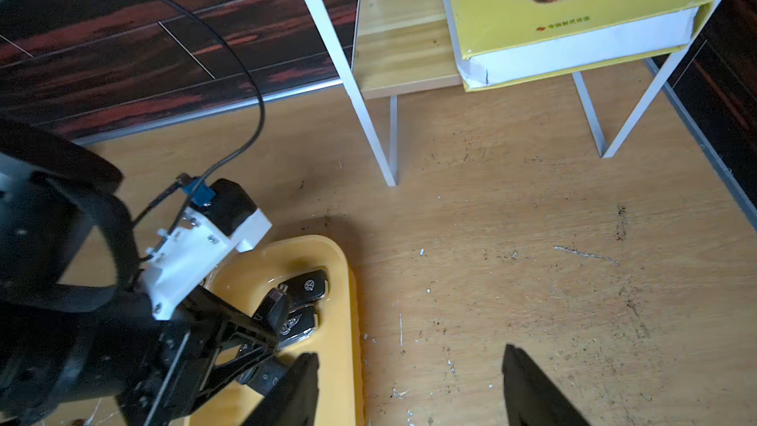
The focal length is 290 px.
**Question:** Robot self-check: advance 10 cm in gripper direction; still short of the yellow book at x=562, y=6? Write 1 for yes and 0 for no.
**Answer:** 1

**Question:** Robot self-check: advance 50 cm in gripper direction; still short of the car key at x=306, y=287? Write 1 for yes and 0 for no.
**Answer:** 0

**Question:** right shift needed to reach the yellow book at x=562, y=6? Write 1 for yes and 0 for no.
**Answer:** 1

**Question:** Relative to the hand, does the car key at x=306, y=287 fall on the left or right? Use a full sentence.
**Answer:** Aligning the TCP with the car key at x=306, y=287 requires a shift to the left.

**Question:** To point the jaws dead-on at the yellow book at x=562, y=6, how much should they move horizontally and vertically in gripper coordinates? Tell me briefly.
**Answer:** You'd move 11.9 cm right and 11.1 cm up.

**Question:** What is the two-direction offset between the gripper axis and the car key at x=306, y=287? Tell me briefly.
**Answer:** Shift 11.9 cm left and 16.0 cm down.

